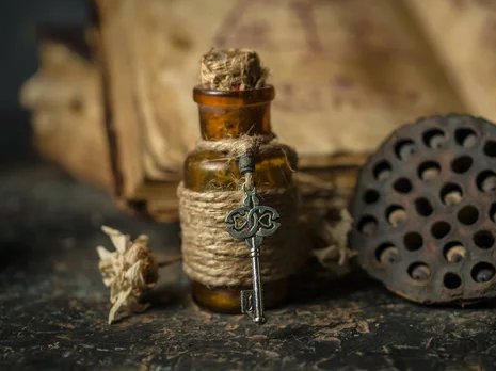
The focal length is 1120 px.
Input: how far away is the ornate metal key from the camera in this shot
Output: 38.6 cm
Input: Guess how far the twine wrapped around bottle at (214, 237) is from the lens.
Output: 39.7 cm
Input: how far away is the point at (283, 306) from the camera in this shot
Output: 40.9 cm
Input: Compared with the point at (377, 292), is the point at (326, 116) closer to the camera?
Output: no
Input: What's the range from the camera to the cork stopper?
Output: 39.0 cm
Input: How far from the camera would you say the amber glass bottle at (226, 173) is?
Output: 39.5 cm
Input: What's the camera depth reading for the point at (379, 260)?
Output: 41.8 cm
